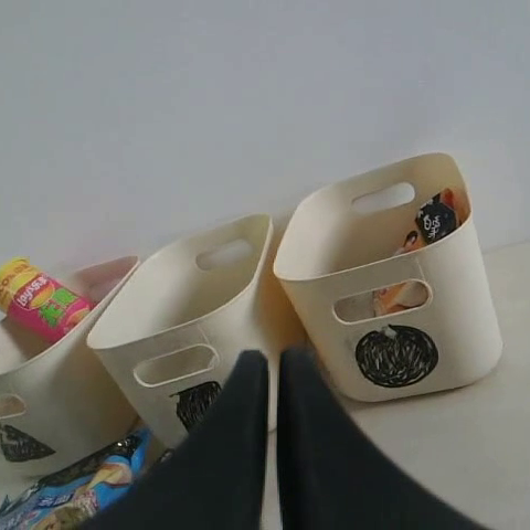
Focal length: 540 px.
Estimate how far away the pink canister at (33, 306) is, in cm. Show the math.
Physical size ≈ 6.7 cm
Edge pixels: (21, 326), (51, 279)
Apparent size = √((51 − 21)² + (326 − 279)²) = 56 px
Depth = focal length × physical size / apparent size = 540 × 6.7 / 56 = 64.6 cm
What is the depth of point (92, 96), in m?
0.646
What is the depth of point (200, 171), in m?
0.669
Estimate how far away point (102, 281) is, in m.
0.757
